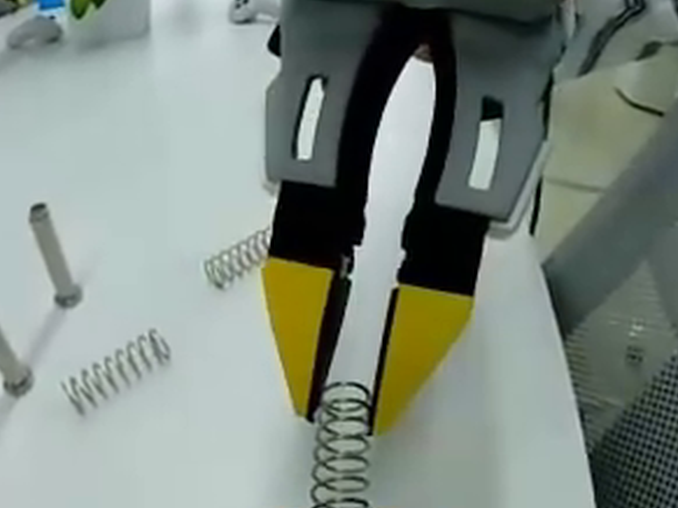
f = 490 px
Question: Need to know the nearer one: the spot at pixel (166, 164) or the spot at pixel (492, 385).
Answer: the spot at pixel (492, 385)

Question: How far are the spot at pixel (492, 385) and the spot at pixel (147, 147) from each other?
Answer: around 31.5 centimeters

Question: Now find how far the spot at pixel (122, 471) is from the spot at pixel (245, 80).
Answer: around 42.9 centimeters

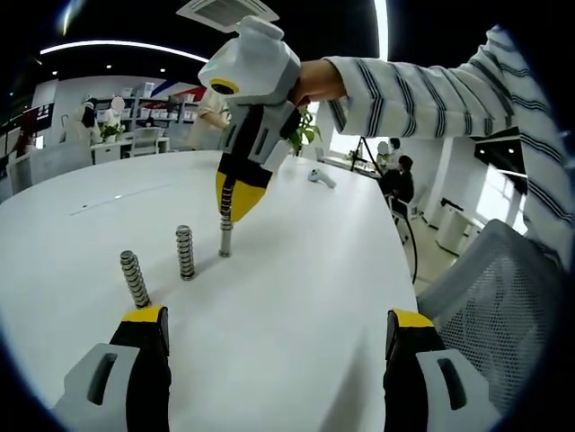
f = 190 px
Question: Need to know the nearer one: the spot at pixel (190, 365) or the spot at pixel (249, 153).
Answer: the spot at pixel (190, 365)

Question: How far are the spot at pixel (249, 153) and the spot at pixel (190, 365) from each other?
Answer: around 19.1 centimeters

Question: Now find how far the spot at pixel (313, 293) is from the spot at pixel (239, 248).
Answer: around 11.3 centimeters

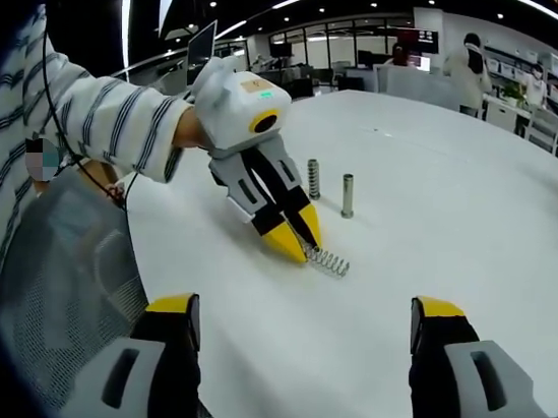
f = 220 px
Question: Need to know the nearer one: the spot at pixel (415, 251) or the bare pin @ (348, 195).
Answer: the spot at pixel (415, 251)

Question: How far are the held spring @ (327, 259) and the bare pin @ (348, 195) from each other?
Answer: around 8.1 centimeters

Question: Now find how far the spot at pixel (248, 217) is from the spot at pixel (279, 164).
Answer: around 6.5 centimeters

